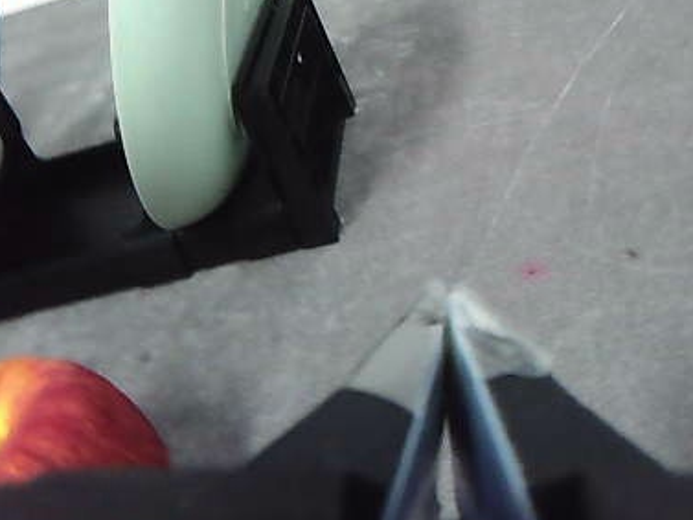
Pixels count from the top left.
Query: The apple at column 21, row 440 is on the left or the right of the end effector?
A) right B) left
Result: B
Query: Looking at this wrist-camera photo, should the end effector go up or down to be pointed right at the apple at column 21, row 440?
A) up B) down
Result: B
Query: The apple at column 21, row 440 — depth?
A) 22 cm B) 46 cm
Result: A
